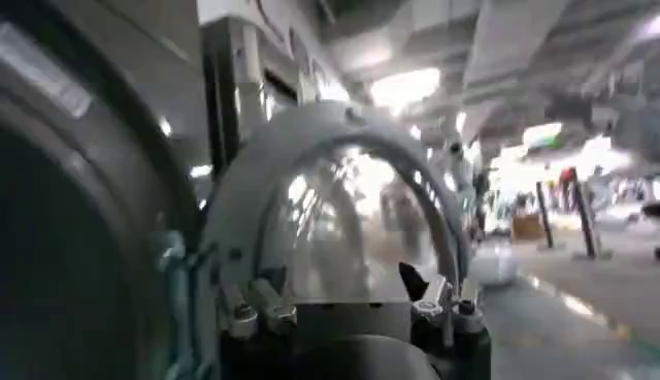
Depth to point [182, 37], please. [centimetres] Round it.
44 cm
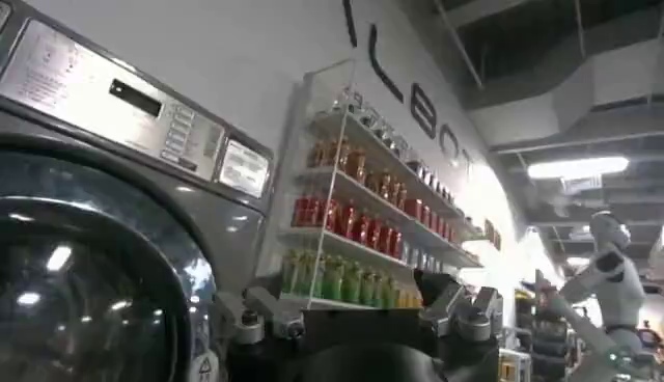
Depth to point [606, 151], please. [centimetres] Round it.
527 cm
